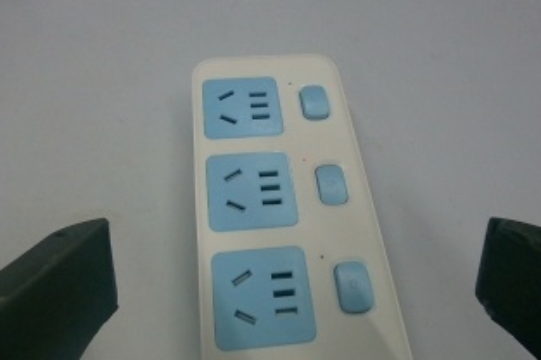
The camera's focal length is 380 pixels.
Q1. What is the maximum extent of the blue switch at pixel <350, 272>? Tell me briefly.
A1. Around 0.7 inches, longest side.

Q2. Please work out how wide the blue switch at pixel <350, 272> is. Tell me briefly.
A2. Approximately 0.5 inches.

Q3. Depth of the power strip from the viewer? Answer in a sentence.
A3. I'd say 4.8 inches.

